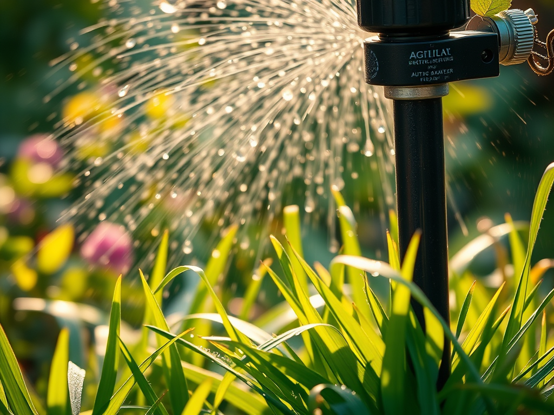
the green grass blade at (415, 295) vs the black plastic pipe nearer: green grass blade
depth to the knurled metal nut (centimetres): 48.4
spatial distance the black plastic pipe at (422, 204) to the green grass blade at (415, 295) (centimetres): 8.4
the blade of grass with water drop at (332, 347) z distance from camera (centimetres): 49.1
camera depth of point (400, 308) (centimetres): 43.9
